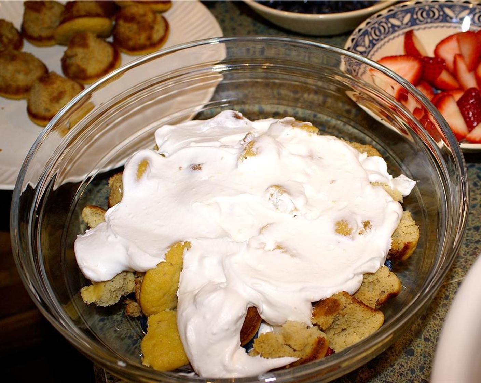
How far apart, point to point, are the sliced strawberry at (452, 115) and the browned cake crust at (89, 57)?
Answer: About 276 millimetres
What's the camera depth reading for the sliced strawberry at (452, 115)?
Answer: About 553 millimetres
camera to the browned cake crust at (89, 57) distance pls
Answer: About 624 millimetres
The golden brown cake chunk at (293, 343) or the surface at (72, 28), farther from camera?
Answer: The surface at (72, 28)
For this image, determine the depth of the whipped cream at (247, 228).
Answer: About 436 millimetres
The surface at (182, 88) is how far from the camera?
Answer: About 551 millimetres
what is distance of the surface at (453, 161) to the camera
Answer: About 463 millimetres
